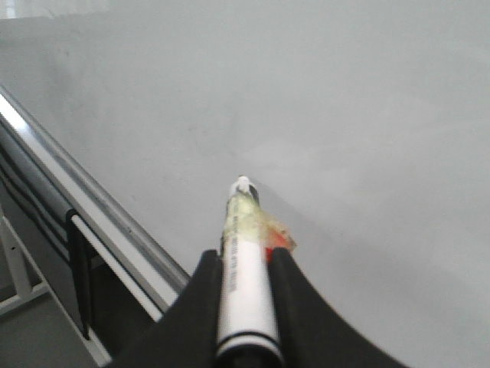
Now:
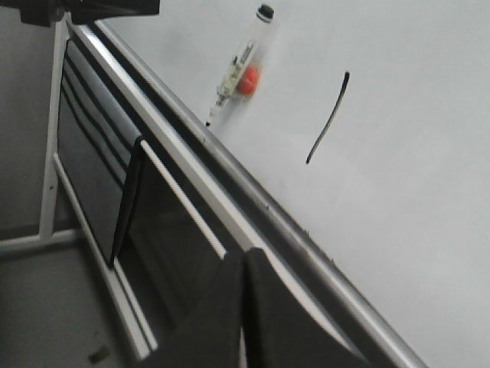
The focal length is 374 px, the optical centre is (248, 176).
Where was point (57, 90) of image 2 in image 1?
out of view
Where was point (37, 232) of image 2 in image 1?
[15, 293]
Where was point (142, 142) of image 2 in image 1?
[74, 217]
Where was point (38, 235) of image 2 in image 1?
[17, 296]
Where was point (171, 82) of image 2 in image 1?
[77, 156]
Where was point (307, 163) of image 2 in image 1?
hidden
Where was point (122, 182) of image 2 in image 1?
[67, 258]
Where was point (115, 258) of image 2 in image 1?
[89, 331]
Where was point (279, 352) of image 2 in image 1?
on the gripper
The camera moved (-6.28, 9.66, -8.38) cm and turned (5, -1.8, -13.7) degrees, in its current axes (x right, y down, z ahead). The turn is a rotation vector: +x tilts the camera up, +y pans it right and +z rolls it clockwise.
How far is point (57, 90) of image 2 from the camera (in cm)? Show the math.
Same point in image 1: out of view, so can't triangulate
Depth ≈ 92.0 cm
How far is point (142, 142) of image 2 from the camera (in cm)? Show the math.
Same point in image 1: (74, 217)
Lens distortion: small
Corrected for the turn = (74, 217) rotated by (-5, 1.8, 13.7) degrees = (78, 208)
Disparity in y = 208 - 142 = 66 px
Pixels from centre = 208 - 176 = 32 px
Depth = (focal length * move down - pixels from centre * move ahead) / disparity = (374 * 9.66 - 32 * (-8.38)) / 66 = (3612.84 - (-268.16)) / 66 = 3881 / 66 = 58.8 cm
